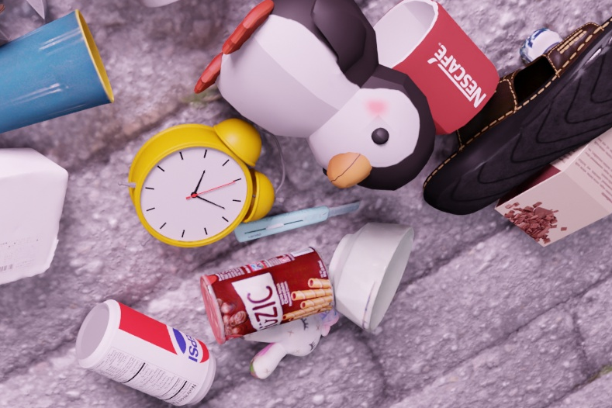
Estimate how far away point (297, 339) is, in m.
0.758
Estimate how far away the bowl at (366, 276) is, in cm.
73.5
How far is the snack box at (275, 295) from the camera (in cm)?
72.4
